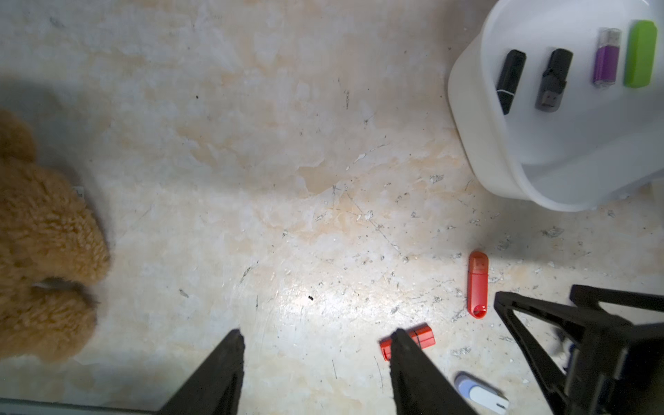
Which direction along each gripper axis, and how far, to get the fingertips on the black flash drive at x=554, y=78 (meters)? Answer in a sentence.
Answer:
Using the gripper's own axes, the move from the fingertips to the black flash drive at x=554, y=78 is 0.222 m to the right, 0.091 m up and 0.191 m forward.
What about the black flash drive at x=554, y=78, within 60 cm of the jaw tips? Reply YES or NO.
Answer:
YES
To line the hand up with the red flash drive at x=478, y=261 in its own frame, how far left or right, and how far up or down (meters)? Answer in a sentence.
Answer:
To center the red flash drive at x=478, y=261 on the tool axis, the gripper moves 0.155 m to the right and 0.065 m down.
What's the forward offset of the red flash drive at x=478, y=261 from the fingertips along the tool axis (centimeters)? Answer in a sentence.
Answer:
Depth-wise, along the approach, the red flash drive at x=478, y=261 lies in front of the fingers by 12.5 cm.
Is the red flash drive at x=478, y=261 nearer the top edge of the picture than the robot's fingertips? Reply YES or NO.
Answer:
YES.
